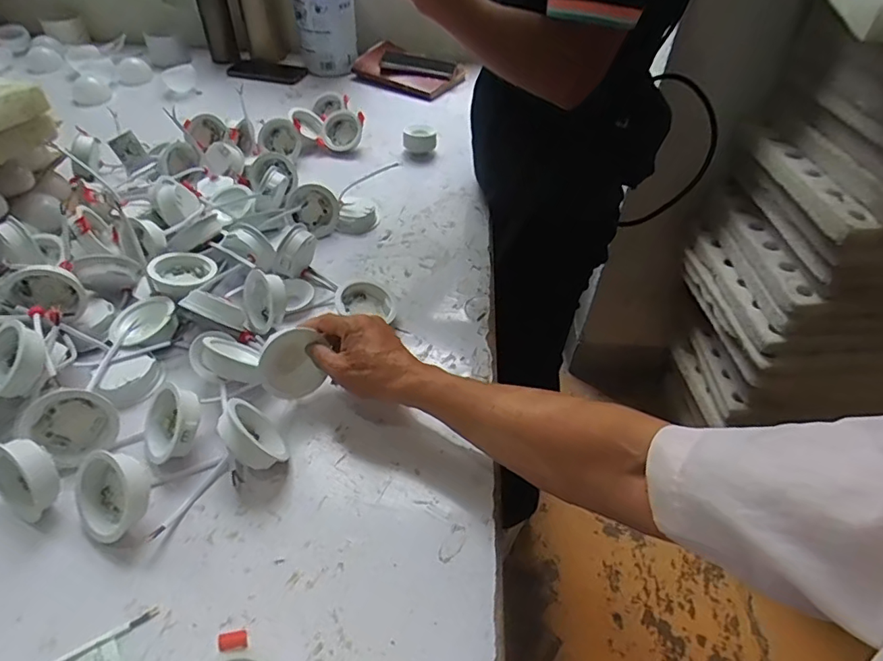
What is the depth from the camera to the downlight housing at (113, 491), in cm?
43.2
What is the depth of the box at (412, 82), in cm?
113.3
